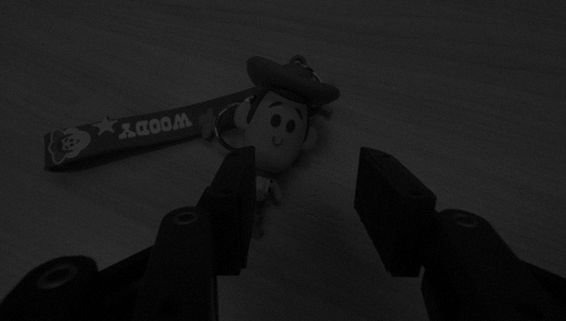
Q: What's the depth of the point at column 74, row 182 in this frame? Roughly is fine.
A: Looks like 13 cm.
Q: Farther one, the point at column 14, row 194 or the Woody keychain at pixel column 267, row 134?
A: The point at column 14, row 194, it's more distant.
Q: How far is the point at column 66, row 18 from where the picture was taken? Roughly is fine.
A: The camera is 18 cm from the point at column 66, row 18.
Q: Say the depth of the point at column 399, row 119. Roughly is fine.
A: The point at column 399, row 119 sits about 14 cm away.
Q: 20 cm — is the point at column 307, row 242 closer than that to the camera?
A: yes
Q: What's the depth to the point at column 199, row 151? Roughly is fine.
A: Estimated at 14 cm.
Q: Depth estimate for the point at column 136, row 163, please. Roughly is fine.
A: 14 cm, roughly.
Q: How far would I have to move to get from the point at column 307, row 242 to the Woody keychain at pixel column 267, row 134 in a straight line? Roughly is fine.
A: That's roughly 5 cm.
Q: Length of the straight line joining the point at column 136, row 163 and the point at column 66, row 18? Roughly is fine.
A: I get 12 cm.
